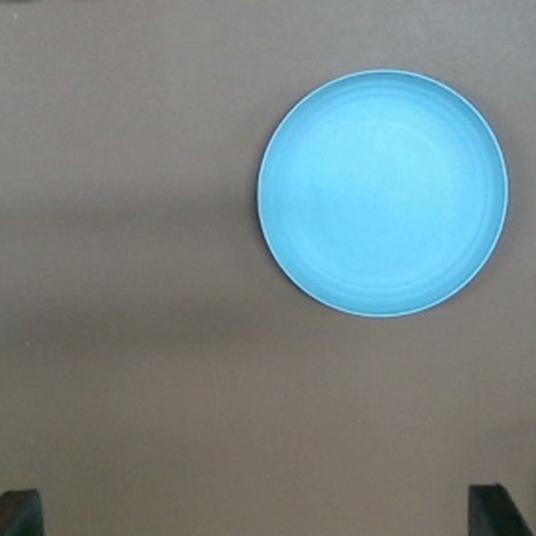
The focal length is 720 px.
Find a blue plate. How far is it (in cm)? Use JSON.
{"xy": [382, 194], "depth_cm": 59.0}
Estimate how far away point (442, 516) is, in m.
0.644
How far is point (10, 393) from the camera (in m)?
0.633
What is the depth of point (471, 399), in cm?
62.3
